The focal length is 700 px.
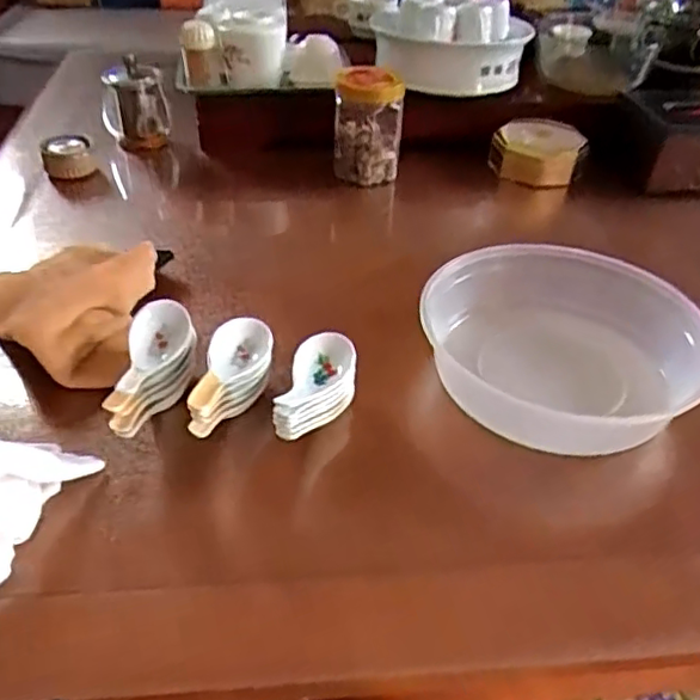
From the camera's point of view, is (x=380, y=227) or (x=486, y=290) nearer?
(x=486, y=290)

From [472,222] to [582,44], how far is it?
0.38 m

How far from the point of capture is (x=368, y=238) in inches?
37.93

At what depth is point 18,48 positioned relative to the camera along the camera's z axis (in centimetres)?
164.0

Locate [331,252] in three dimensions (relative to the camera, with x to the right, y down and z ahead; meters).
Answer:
(-0.027, -0.140, 1.002)

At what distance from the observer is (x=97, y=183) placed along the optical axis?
2.947 ft

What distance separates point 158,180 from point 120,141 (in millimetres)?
78

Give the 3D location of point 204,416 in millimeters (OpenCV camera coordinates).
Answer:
(-100, 46, 482)

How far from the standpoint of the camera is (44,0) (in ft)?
7.01

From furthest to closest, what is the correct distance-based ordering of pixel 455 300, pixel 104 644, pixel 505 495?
pixel 455 300
pixel 505 495
pixel 104 644

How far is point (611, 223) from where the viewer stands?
982mm

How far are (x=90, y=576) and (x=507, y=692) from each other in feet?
0.88

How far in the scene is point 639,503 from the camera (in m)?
0.57

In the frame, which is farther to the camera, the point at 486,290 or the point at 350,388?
the point at 486,290

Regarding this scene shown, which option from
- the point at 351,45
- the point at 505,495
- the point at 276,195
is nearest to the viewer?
the point at 505,495

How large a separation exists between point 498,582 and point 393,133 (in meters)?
0.62

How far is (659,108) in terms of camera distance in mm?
935

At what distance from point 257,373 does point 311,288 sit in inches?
18.85

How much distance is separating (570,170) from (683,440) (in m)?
0.44

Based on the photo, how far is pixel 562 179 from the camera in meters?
0.95

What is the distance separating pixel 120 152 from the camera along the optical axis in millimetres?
987

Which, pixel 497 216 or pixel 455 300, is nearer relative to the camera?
pixel 455 300

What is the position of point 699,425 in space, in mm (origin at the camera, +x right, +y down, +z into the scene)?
(524, 114, 1048)
